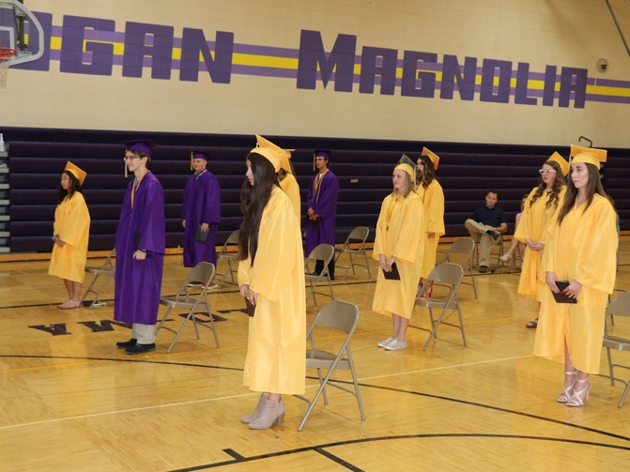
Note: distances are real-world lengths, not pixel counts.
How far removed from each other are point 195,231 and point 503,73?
9.25 metres

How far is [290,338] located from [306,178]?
10263 mm

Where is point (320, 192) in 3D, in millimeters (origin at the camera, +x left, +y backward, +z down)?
(-82, -11763, -620)

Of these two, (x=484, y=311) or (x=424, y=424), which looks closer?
(x=424, y=424)

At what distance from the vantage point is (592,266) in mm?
5758

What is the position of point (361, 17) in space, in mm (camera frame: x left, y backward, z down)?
(-873, -15530, -4147)

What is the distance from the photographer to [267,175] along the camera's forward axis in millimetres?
5199

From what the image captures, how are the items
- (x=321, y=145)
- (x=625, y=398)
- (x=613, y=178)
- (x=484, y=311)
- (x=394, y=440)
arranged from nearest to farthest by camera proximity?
(x=394, y=440) < (x=625, y=398) < (x=484, y=311) < (x=321, y=145) < (x=613, y=178)

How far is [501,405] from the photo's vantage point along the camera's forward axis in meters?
6.02

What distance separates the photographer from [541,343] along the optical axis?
20.1ft

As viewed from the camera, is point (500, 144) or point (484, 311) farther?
point (500, 144)

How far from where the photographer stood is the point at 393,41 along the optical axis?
15972 mm

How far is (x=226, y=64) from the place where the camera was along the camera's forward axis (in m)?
14.2

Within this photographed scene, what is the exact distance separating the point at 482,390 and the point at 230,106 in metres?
9.14

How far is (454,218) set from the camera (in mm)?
17166

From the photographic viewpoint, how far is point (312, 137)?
1510 centimetres

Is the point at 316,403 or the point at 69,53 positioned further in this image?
the point at 69,53

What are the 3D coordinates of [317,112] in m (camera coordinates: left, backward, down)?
(-0.05, -15.32, -2.32)

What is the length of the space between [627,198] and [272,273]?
16248mm

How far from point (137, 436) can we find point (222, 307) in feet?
15.1

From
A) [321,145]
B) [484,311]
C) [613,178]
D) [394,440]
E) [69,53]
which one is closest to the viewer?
[394,440]

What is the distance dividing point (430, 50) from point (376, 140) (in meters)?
2.24

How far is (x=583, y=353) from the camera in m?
5.86
